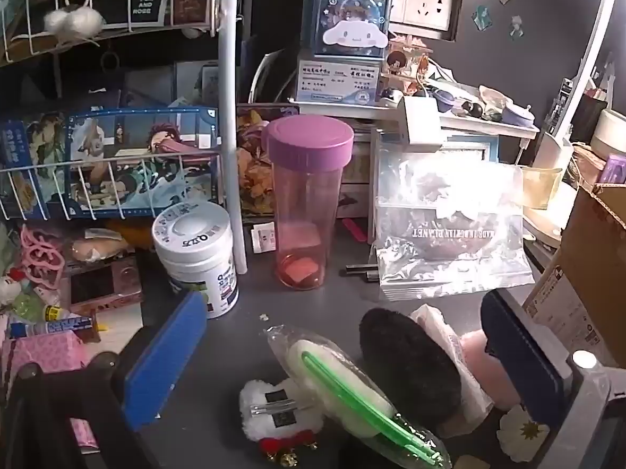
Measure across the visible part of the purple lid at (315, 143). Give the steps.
Real size ≈ 7.1 cm
Edges: (262, 143), (352, 143)
Size in the image = 352 − 262 = 90 px
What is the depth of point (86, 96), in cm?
25.8
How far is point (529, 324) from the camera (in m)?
0.081
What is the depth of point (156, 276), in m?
0.310
